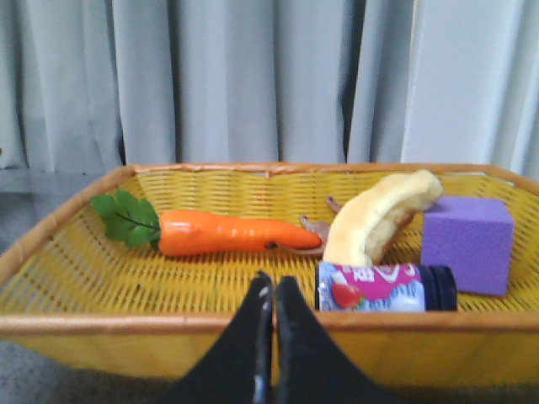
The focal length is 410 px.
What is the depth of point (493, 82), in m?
0.568
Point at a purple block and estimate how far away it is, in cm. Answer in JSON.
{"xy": [469, 241], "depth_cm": 30.6}
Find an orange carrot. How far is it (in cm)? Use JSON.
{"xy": [228, 233], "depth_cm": 35.3}
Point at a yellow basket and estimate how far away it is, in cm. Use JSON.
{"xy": [126, 324], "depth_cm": 17.5}
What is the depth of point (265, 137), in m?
0.619
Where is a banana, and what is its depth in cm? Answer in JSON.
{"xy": [380, 219], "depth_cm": 32.1}
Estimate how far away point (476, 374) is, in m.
0.206
